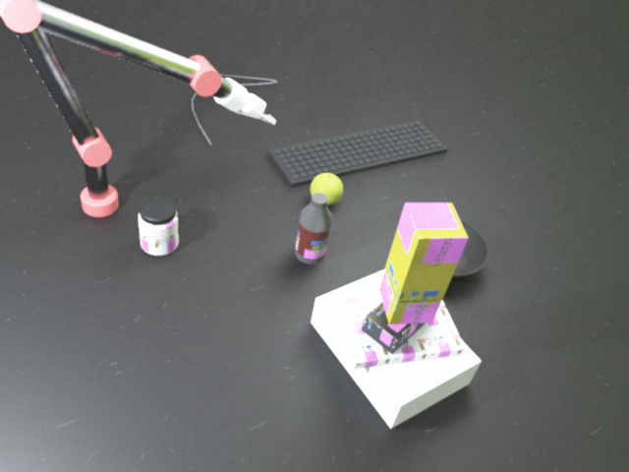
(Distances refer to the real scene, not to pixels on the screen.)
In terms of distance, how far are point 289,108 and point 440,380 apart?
2.886ft

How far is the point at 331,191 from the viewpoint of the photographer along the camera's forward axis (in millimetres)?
1324

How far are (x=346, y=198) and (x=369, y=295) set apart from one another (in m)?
0.35

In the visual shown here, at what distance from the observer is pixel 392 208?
1.39 meters

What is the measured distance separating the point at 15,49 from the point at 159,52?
793 millimetres

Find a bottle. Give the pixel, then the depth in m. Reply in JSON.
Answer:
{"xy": [314, 230], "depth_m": 1.174}

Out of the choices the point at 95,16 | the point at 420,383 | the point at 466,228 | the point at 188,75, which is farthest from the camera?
the point at 95,16

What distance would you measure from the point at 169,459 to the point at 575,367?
0.73 metres

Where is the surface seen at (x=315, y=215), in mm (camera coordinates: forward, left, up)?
(1162, -3, 37)

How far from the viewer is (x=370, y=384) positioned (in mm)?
1016

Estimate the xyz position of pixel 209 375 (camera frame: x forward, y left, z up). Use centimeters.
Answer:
(102.9, 17.2, -22.8)

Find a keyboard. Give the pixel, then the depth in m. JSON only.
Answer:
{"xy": [356, 151], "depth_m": 1.496}

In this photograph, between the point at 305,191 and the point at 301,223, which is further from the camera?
the point at 305,191

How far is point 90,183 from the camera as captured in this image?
3.965 feet

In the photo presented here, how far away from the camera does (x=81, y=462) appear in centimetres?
89.9

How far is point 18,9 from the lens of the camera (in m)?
0.92

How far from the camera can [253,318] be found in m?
1.12

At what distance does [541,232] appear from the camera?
139.9cm

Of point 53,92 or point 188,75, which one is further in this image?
point 188,75
